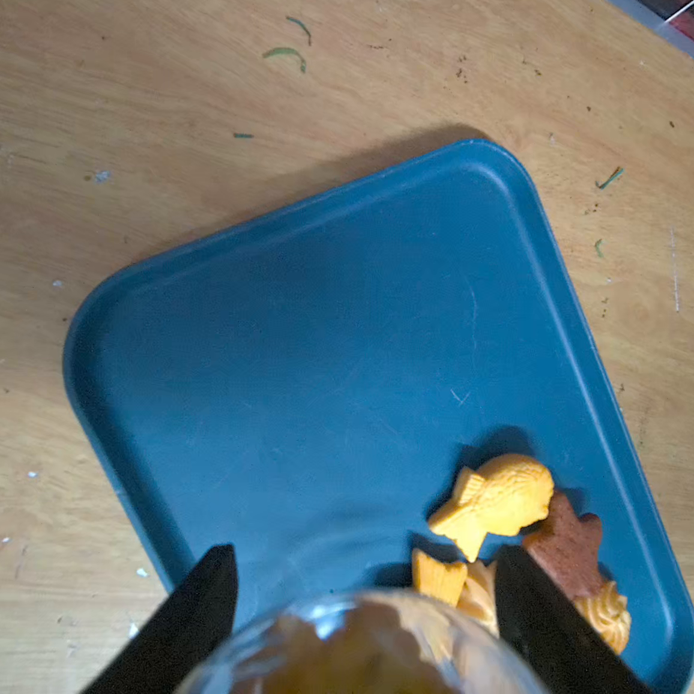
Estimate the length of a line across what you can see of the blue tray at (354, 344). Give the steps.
Real span ≈ 23.2 cm
Edges: (158, 572), (615, 399)
Apparent span = √((615 − 158)² + (572 − 399)²) = 489 px
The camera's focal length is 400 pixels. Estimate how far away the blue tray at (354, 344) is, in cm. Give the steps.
Depth = focal length × real span / apparent span = 400 × 23.2 / 489 = 19.0 cm
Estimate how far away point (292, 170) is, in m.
0.180
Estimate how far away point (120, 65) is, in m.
0.159
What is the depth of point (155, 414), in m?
0.154
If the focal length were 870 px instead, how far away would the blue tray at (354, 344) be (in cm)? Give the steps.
Depth = focal length × real span / apparent span = 870 × 23.2 / 489 = 41.3 cm
